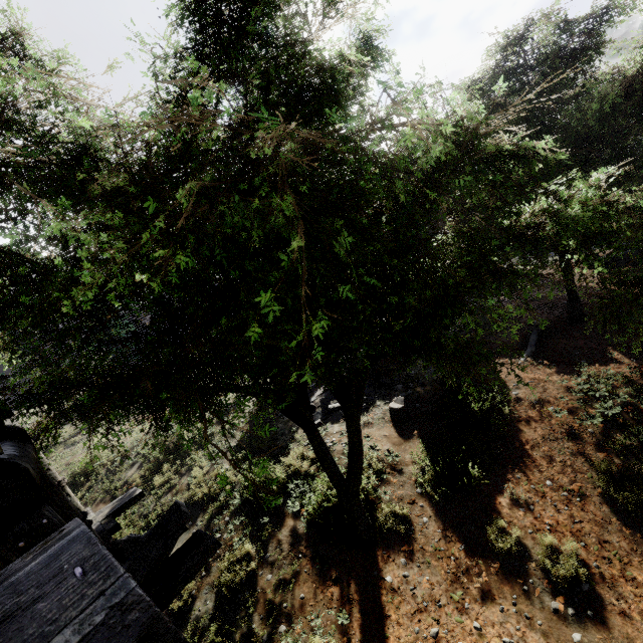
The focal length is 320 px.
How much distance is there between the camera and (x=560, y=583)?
16.5 feet

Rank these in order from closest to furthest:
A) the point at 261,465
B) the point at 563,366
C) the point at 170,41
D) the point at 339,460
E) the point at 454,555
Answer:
the point at 261,465 < the point at 170,41 < the point at 454,555 < the point at 339,460 < the point at 563,366

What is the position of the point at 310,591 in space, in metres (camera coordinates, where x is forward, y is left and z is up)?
(5.98, 0.20, -5.02)

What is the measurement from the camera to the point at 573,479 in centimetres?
636

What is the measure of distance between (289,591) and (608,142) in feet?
39.0

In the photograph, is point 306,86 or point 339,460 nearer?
point 306,86

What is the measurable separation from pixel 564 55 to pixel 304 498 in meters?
11.5

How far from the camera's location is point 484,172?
3777mm

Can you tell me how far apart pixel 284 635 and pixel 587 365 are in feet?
30.5

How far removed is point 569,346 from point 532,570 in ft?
22.6

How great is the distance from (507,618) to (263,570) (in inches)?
171

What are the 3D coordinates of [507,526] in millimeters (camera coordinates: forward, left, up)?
(5961, -3455, -3809)

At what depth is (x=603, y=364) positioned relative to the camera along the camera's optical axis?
8.68m

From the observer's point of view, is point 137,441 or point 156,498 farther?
point 137,441

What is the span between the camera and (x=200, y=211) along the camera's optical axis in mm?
1734

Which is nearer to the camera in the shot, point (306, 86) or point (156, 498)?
point (306, 86)

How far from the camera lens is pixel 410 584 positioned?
18.5 feet

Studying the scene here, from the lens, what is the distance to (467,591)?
5.38 metres

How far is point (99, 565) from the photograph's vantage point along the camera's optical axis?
101 cm

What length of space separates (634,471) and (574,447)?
40.7 inches

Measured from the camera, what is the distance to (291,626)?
5.62 meters

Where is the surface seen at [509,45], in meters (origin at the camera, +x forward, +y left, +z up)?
(7.86, -4.61, 6.74)

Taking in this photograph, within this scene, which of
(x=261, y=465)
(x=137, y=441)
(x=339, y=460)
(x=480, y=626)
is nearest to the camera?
(x=261, y=465)
